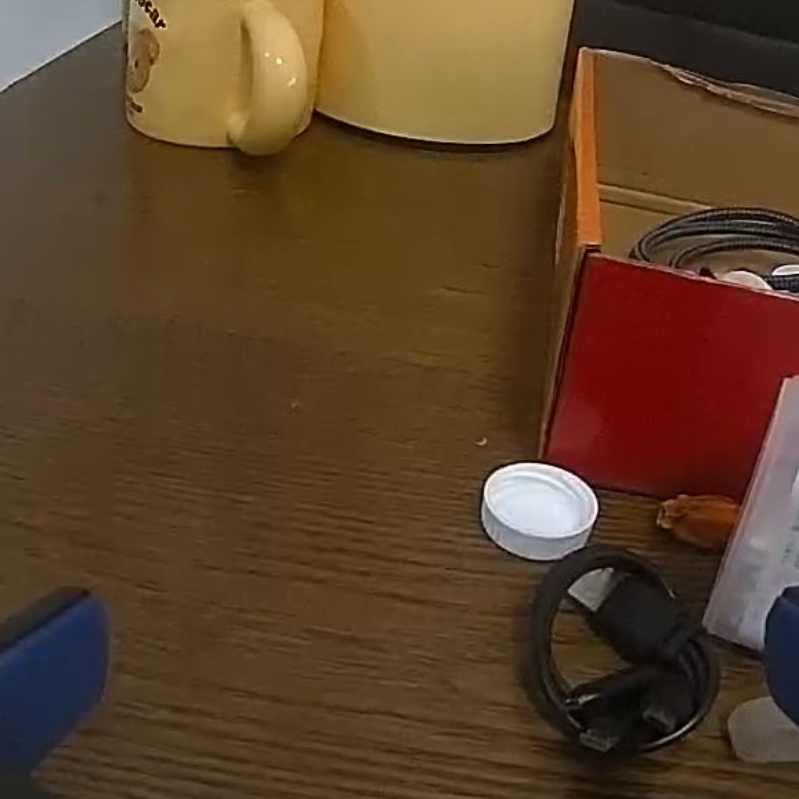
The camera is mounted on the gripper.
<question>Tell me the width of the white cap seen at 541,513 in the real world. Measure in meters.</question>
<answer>0.031 m.</answer>
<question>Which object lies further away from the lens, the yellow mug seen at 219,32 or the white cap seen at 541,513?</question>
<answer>The yellow mug.</answer>
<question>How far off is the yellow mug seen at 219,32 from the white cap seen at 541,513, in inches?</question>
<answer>11.3 in.</answer>
